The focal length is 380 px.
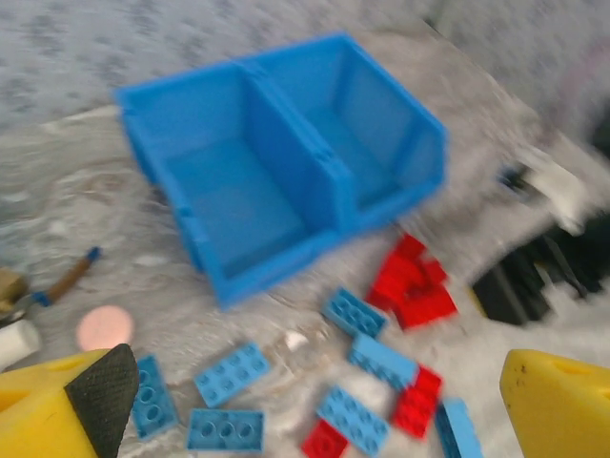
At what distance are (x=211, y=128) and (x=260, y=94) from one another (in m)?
0.10

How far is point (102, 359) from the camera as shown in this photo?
82mm

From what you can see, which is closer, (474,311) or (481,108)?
(474,311)

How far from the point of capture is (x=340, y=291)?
402 millimetres

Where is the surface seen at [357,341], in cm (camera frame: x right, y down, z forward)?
(4.7, 10.9, 36.6)

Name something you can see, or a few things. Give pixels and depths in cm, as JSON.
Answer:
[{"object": "bin", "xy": [295, 154], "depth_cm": 40.3}, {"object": "pink disc", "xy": [104, 326], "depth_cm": 34.8}]

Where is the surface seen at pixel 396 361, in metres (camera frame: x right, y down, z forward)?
(0.084, 0.127, 0.361)

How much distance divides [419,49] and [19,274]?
2.350 ft

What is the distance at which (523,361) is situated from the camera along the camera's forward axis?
8.3 cm

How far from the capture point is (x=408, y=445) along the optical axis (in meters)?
0.35

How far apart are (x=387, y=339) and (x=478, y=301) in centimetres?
11.6

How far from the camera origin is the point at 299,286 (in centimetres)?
42.0

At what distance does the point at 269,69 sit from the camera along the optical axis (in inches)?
18.07

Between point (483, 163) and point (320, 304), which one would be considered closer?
point (320, 304)

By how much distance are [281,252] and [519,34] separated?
63.7 cm

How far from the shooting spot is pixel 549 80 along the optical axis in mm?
687

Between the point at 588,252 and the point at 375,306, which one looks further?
the point at 375,306

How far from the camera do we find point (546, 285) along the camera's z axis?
0.956 feet
